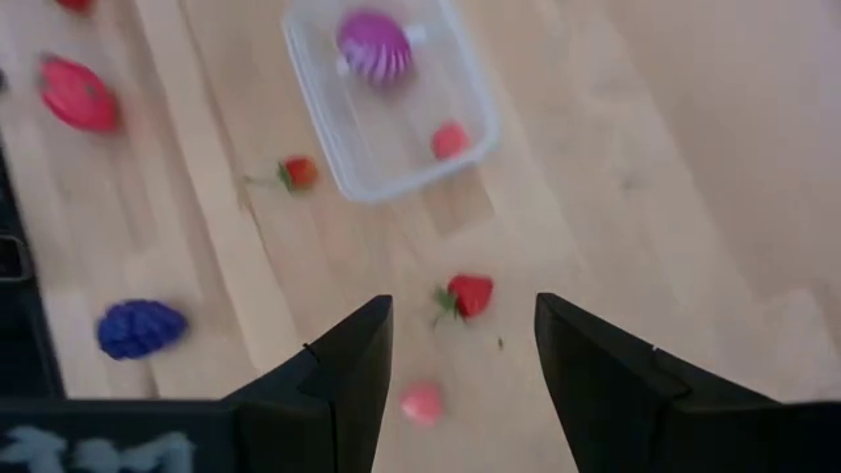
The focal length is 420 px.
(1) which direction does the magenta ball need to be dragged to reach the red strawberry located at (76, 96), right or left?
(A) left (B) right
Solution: A
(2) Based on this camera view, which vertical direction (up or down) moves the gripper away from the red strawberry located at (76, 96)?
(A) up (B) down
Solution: B
